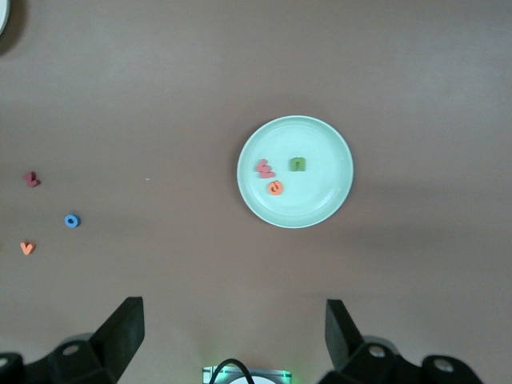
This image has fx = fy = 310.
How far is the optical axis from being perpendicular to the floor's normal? 74°
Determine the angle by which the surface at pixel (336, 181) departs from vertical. 58°
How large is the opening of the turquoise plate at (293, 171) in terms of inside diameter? 19 cm
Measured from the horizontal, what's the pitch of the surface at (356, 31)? 0°
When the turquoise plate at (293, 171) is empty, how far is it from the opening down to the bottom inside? 2 cm
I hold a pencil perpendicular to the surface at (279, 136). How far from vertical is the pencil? 8°
